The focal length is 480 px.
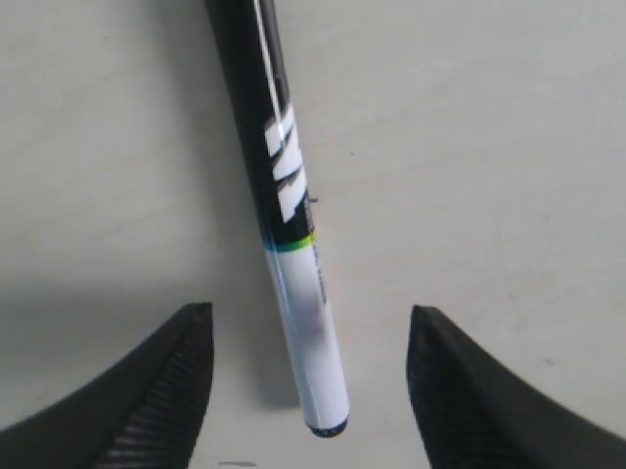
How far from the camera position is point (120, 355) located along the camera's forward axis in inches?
6.06

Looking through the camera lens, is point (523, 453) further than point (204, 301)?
No

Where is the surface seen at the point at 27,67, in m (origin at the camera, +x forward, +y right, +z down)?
(0.119, -0.069, -0.036)

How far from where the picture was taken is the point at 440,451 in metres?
0.10

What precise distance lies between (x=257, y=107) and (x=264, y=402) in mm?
102

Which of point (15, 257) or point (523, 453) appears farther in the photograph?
point (15, 257)

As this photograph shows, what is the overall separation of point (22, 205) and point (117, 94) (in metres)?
0.04

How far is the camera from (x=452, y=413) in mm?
90

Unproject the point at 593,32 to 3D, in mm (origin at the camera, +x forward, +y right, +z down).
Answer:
(123, 71, -46)

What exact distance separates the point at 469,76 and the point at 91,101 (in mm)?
97

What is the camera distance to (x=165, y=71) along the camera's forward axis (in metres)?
0.12

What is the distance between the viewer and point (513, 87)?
0.417 ft

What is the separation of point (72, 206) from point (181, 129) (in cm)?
3.8

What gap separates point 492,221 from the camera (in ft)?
0.47

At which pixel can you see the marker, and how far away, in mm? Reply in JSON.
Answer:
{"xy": [294, 245], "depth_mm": 130}

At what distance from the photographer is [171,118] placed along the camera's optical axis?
0.413 ft

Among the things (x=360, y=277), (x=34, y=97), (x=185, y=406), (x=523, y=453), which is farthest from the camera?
(x=360, y=277)

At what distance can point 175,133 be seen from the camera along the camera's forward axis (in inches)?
5.01
